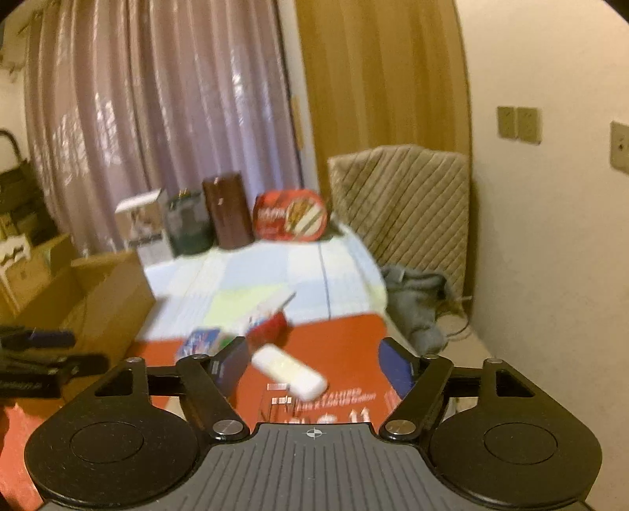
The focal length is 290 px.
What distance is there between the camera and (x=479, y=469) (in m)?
0.039

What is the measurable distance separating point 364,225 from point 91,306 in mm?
669

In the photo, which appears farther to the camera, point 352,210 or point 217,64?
point 217,64

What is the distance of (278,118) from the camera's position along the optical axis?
142.2 centimetres

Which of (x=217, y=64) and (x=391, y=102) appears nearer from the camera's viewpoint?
(x=391, y=102)

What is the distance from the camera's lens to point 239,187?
70.3 cm

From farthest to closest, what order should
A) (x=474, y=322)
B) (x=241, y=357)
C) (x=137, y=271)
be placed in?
1. (x=474, y=322)
2. (x=137, y=271)
3. (x=241, y=357)

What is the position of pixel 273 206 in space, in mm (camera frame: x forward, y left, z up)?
(726, 103, 163)

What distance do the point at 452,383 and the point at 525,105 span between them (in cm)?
75.9

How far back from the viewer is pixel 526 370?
645mm

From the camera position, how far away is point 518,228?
64.4 centimetres

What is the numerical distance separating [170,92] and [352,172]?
4.121ft

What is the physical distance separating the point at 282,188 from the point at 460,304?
116.2 centimetres

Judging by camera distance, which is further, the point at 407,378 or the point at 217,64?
the point at 217,64

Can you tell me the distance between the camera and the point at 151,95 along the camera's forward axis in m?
1.214

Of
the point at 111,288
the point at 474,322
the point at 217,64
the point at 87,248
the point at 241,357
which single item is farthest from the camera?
the point at 87,248

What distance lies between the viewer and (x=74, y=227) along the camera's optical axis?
1502mm

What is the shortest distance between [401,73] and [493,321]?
0.809m

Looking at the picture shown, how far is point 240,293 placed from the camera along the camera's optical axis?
559mm

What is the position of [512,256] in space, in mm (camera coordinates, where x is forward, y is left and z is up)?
(689, -560, 41)

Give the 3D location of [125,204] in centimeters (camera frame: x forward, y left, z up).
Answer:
(67.0, 51.8, 18.0)

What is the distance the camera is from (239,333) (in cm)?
43.1

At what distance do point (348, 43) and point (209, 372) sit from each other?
839 mm
